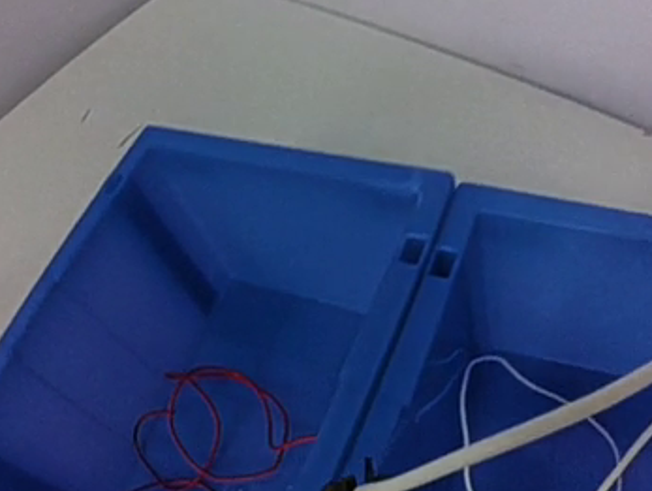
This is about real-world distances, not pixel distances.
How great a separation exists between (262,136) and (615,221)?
0.282 m

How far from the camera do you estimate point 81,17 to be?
569 millimetres

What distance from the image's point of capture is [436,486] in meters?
0.270

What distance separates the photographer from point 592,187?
35.5 centimetres

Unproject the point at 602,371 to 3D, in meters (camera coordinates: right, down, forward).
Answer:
(0.130, 0.062, 0.285)

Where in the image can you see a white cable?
(585,405)

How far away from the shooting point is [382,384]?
19.9 cm

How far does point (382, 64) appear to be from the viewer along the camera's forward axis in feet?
1.500

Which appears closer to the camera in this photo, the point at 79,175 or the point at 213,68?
the point at 79,175

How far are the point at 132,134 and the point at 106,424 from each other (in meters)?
0.251

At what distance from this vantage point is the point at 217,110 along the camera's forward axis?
0.470m

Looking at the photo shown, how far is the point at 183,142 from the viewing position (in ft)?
0.931

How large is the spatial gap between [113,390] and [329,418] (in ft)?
0.490

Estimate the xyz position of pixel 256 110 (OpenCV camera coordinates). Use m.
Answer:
(-0.051, -0.097, 0.458)

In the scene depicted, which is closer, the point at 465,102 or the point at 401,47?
the point at 465,102

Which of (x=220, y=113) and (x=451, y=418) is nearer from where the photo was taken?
(x=451, y=418)

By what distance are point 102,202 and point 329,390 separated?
0.465 feet

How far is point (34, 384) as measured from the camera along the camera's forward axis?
25.3 cm
